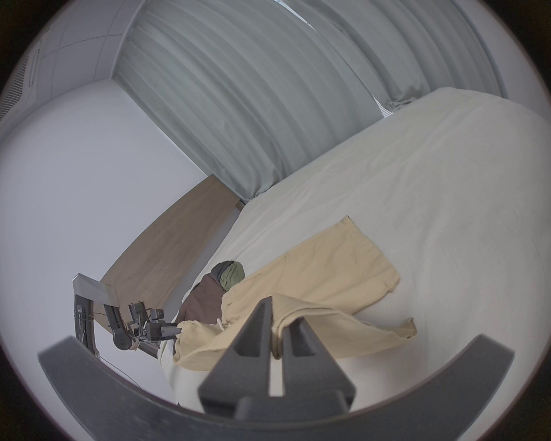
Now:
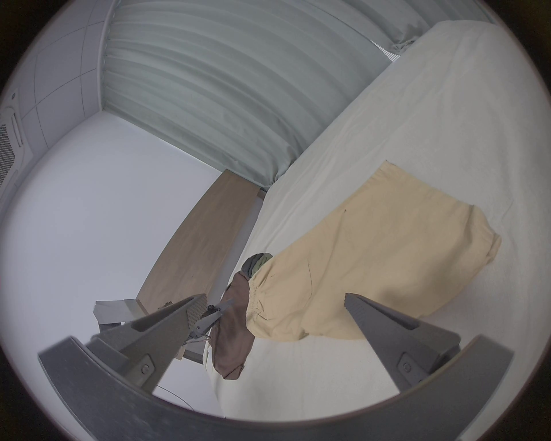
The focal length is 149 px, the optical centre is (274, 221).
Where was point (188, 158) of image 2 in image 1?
[178, 154]
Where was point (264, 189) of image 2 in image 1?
[243, 202]
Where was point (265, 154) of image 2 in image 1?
[251, 170]
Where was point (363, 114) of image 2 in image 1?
[343, 161]
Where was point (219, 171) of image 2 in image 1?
[205, 174]
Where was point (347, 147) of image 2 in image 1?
[322, 187]
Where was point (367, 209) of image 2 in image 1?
[322, 242]
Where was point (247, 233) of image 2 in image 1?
[219, 239]
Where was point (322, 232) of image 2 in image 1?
[287, 253]
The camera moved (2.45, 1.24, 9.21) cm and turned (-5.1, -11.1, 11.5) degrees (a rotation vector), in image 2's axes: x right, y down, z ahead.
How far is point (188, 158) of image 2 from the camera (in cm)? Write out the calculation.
Same point in image 1: (178, 154)
Lens distortion: too large to triangulate
Depth by eye ≈ 128.5 cm
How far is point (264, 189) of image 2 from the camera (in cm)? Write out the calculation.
Same point in image 1: (243, 202)
Lens distortion: small
Corrected for the turn = (243, 202) rotated by (5.1, 11.1, -11.5) degrees = (267, 193)
Disparity in y = 193 - 189 = 4 px, too small to triangulate
Depth by eye ≈ 146.1 cm
